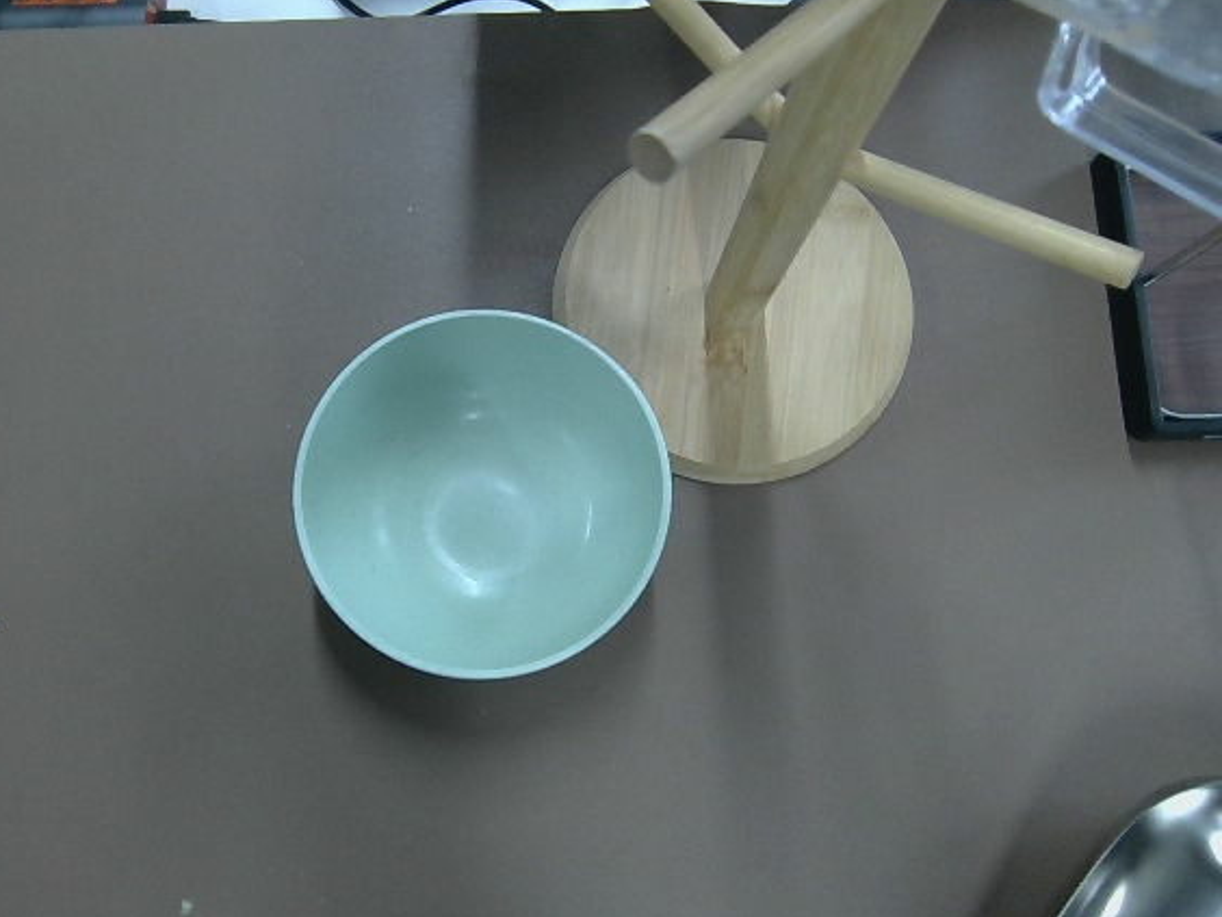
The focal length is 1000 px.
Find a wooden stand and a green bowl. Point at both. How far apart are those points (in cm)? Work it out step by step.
Wooden stand: pixel (735, 300), depth ≈ 38.4 cm
Green bowl: pixel (482, 497), depth ≈ 40.4 cm
Gap in the image plane ≈ 12.4 cm
Depth gap = 40.4 − 38.4 = 2.0 cm
Total distance = √(gap in the image plane² + depth gap²) = √(12.4² + 2.0²) = 12.6 cm
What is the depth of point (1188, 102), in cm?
19.7
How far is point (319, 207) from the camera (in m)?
0.440
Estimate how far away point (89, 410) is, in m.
0.422
